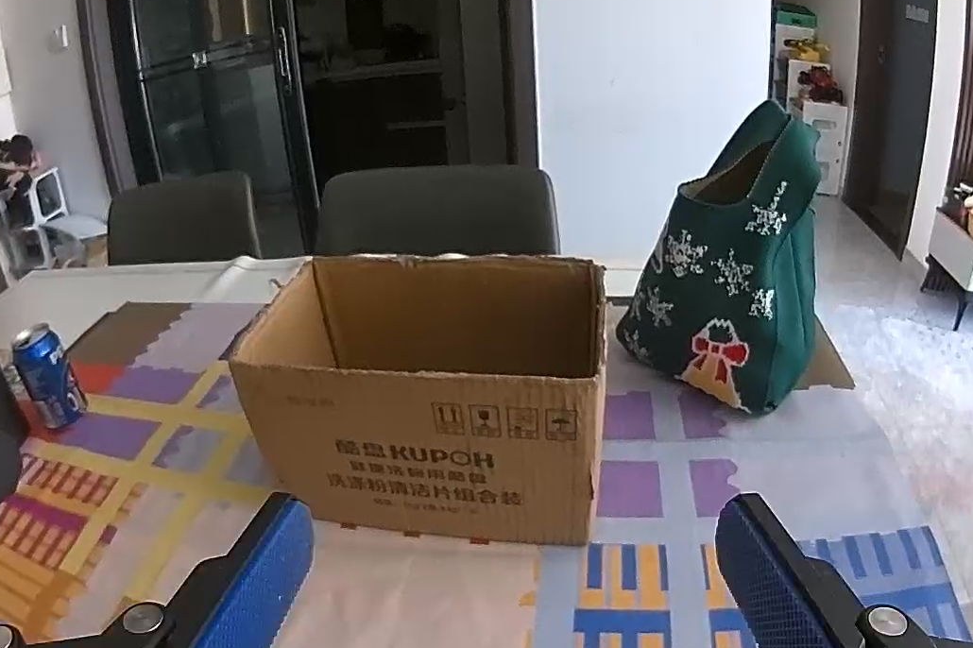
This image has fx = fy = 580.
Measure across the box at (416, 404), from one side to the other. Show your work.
Actual size ≈ 20.4 cm
Opposite edges: (410, 531), (423, 259)
Size in the image = √((423 − 410)² + (531 − 259)²) = 272 px
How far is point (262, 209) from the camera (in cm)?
183.5
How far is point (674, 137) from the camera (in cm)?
141.7
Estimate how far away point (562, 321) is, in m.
0.453
